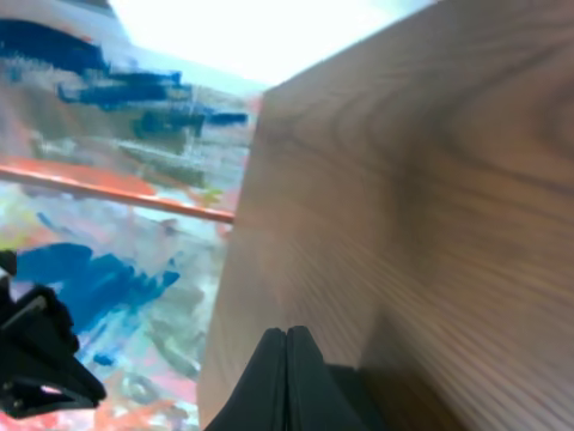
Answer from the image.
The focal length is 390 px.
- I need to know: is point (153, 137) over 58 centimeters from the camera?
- Yes
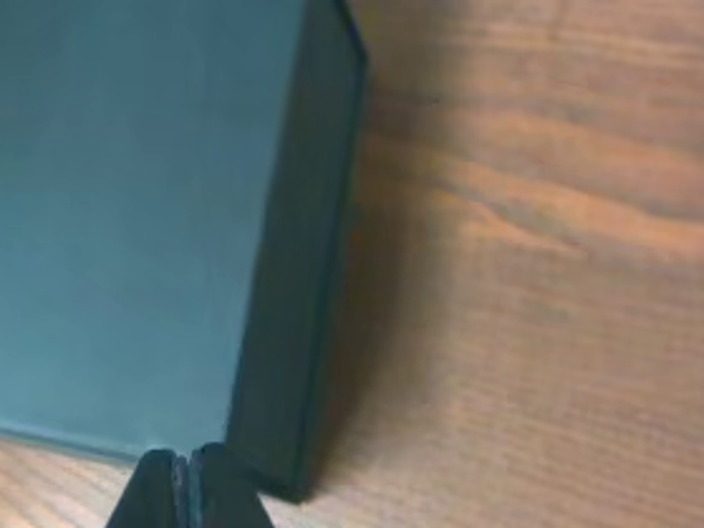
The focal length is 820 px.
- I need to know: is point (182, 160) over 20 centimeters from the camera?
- Yes
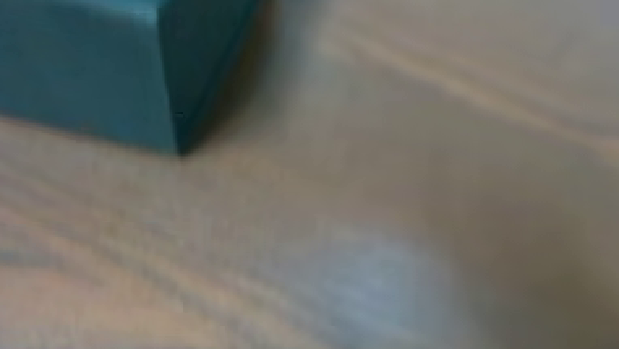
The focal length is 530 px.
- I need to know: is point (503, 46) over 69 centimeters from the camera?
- No
